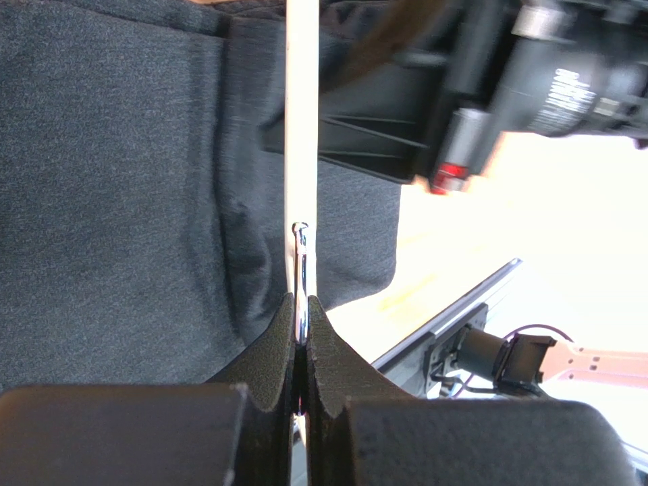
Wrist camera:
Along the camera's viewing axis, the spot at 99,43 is 15.0 centimeters out.
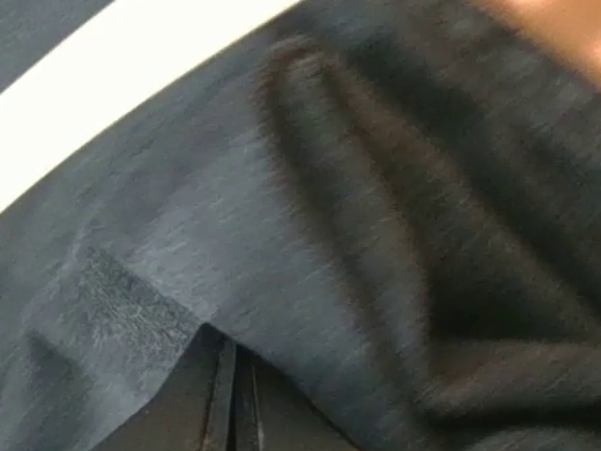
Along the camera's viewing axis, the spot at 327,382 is 11.3 centimeters out.
